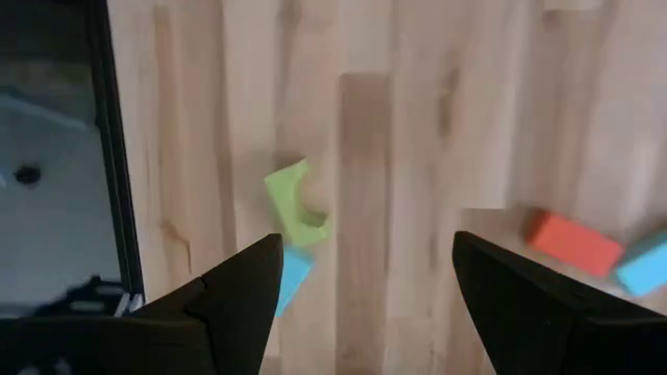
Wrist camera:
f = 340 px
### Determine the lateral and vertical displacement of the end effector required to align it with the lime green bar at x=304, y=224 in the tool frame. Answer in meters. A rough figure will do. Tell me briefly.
Shift 0.04 meters left and 0.06 meters down.

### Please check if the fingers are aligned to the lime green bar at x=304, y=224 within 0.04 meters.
no

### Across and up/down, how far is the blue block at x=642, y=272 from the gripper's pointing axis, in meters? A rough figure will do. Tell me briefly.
Shift 0.21 meters right and 0.09 meters down.

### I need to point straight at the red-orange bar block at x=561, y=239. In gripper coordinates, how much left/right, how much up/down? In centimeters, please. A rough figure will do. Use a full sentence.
It's 15 centimeters right and 7 centimeters down in the gripper's frame.

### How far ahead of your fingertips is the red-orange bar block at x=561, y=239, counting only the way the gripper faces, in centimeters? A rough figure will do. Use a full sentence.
The forward distance from the fingertips along the tool axis to the red-orange bar block at x=561, y=239 is 12 centimeters.

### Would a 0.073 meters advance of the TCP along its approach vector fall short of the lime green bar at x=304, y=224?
yes

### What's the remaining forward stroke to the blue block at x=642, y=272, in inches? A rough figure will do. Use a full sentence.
The approach-axis offset between the TCP and the blue block at x=642, y=272 is 5 inches.

